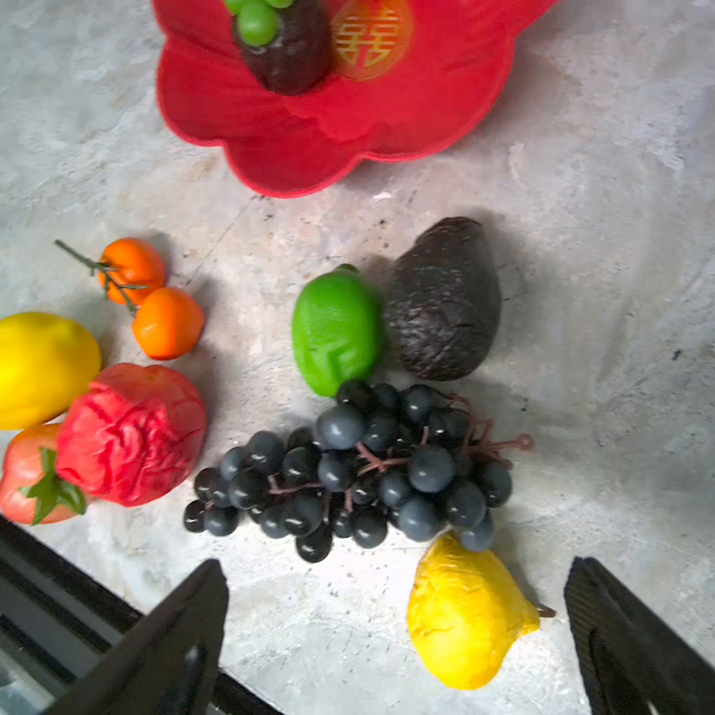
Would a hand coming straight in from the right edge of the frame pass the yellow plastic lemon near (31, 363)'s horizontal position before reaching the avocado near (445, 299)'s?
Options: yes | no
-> no
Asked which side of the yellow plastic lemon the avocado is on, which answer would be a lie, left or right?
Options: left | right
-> left
